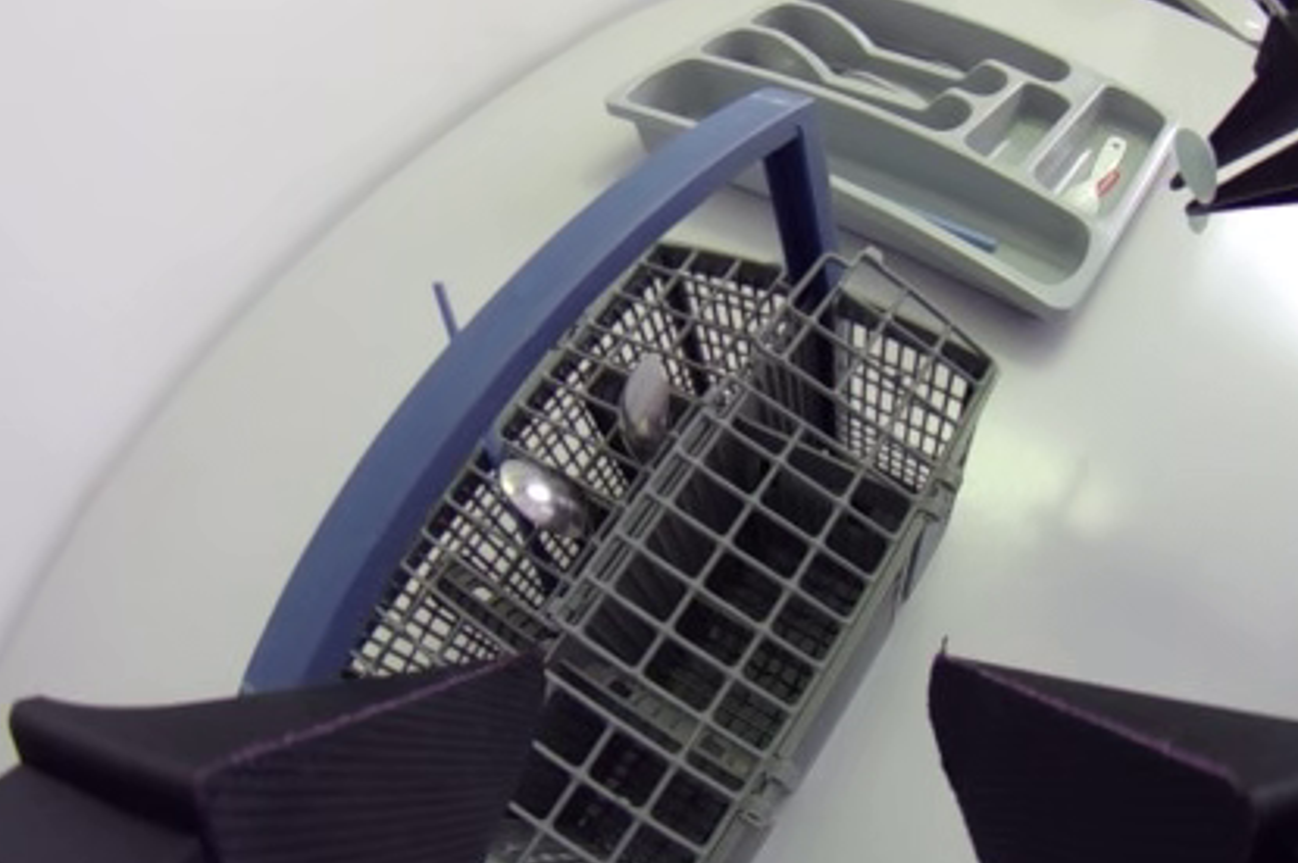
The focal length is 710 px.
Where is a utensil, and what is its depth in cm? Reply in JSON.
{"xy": [542, 495], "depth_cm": 20.1}
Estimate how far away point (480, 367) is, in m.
0.12
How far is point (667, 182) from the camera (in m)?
0.15
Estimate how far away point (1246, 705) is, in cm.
26.5
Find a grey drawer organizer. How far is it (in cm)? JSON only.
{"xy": [980, 132], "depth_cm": 42.1}
